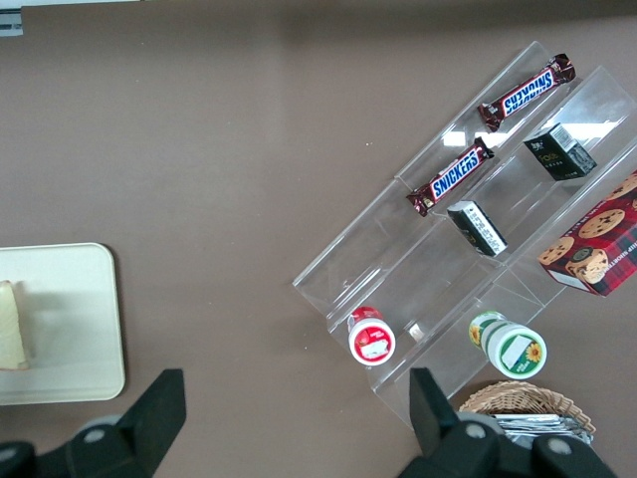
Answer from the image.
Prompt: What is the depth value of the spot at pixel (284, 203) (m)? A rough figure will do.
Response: 0.62 m

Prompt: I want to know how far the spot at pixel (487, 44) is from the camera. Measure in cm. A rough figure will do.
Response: 61 cm

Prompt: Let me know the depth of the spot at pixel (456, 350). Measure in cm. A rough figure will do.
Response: 53 cm

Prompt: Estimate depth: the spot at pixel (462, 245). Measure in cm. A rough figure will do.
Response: 62 cm

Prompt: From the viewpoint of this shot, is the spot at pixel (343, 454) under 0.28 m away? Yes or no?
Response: no

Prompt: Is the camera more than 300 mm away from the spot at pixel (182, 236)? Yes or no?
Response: yes

